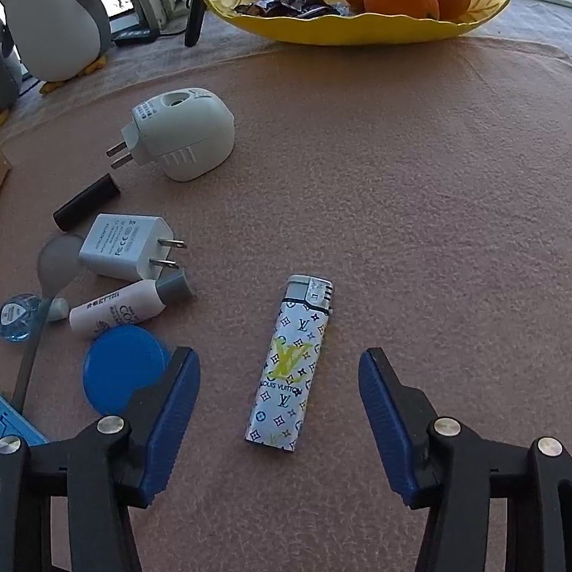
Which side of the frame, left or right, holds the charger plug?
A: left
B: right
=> A
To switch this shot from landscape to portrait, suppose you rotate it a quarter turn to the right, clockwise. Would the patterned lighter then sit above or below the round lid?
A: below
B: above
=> A
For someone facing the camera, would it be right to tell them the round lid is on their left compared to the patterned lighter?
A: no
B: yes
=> A
